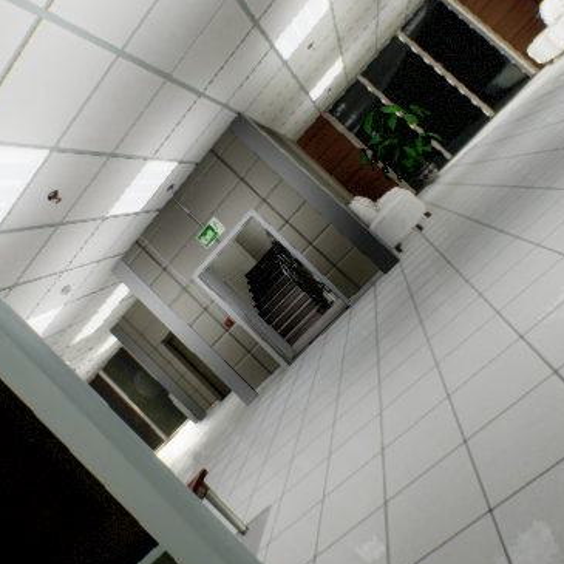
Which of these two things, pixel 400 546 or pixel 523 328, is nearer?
pixel 400 546

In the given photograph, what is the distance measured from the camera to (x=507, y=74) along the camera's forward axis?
41.1 feet

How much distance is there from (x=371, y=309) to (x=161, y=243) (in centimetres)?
371

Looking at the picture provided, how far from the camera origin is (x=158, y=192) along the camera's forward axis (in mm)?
7202

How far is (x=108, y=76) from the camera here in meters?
3.90

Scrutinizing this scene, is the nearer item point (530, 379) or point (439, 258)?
point (530, 379)

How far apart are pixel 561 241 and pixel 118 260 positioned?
6.70 m

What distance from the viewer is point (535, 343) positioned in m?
2.59

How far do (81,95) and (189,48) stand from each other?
1.39 meters

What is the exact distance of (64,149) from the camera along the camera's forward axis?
13.8 ft

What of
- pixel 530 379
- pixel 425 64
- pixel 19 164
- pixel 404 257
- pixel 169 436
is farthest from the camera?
pixel 169 436

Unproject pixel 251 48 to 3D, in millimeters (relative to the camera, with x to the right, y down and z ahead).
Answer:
(-396, -2852, 5904)

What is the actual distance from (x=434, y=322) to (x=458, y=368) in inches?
40.4

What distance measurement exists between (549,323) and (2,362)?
2.56 metres

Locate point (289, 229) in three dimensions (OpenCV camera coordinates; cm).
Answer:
(9, -82, 770)

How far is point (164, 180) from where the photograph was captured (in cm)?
700

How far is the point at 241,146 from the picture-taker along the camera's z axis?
7.56m

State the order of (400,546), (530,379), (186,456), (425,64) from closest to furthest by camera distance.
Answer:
(400,546)
(530,379)
(186,456)
(425,64)

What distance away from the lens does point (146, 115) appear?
16.3 feet

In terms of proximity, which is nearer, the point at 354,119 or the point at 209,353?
the point at 209,353

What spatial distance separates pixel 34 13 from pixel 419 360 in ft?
11.2

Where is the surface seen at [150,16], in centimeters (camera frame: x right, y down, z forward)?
(-105, -211, 375)

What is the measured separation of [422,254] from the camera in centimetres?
653
